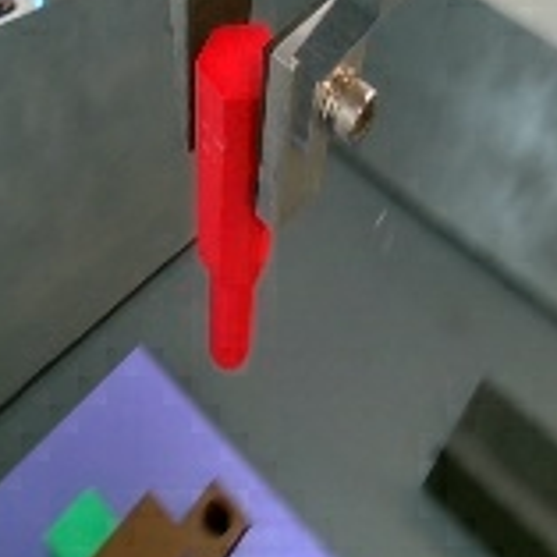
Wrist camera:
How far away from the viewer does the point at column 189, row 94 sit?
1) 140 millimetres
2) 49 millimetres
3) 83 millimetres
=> 1)
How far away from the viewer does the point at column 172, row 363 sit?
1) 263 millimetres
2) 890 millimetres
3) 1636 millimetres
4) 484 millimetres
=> 4)
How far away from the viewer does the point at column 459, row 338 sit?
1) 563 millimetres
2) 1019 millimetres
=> 1)
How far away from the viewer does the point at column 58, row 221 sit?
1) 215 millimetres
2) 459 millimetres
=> 2)
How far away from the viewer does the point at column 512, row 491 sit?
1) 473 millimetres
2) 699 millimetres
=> 1)
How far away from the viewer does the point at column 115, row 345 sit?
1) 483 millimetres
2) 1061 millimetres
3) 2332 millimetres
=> 1)
